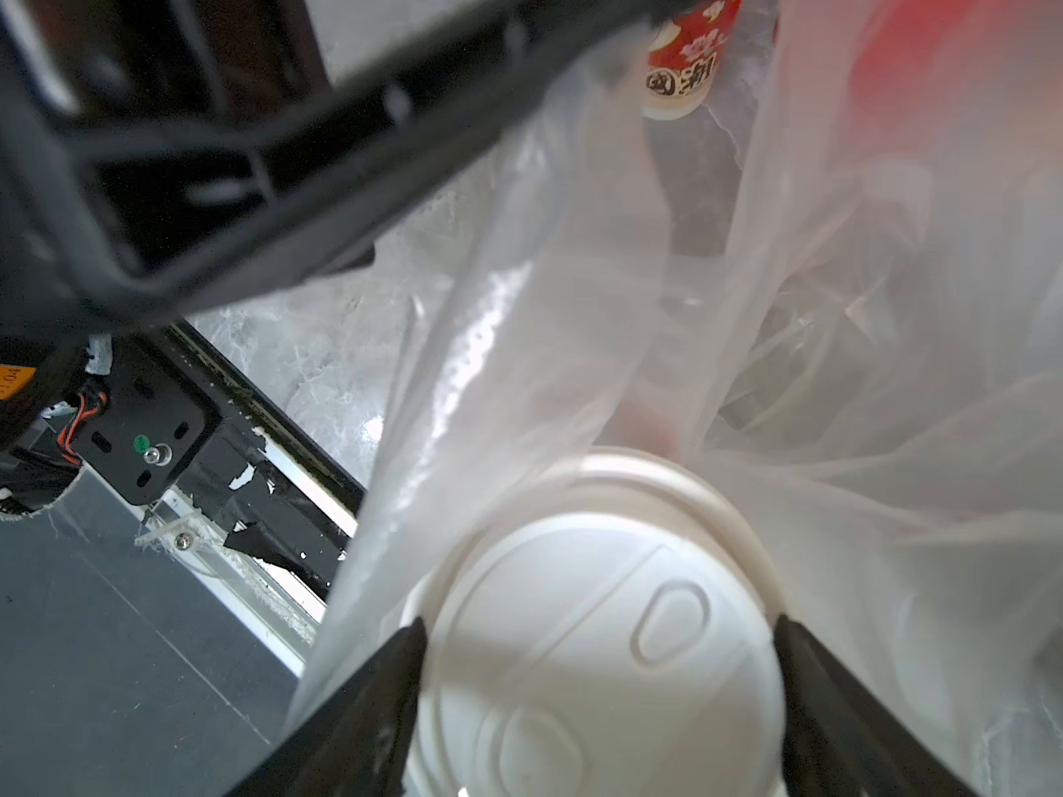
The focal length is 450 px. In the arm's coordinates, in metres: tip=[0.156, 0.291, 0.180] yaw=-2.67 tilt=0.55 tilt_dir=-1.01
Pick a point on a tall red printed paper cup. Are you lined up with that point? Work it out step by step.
Tall red printed paper cup: pixel (684, 56)
Going straight down, the gripper lands at: (597, 652)
Error right in the image ≈ 0.036 m
Error up in the image ≈ 0.223 m
Image right, in the arm's axes = (cos(yaw), sin(yaw)) = (cos(-2.67), sin(-2.67)) = (-0.891, -0.454)
Image up, in the arm's axes = (-sin(yaw), cos(yaw)) = (0.454, -0.891)
Move = error right × image right + error up × image up = 0.036 × (-0.891, -0.454) + 0.223 × (0.454, -0.891) = (0.069, -0.215) m
New position = tip + move = (0.156, 0.291) + (0.069, -0.215) = (0.225, 0.076) m
Distance to move = √(0.069² + (-0.215)²) = 0.226 m
Lined up (within 0.02 m)? 0.226 ≥ 0.02, so no
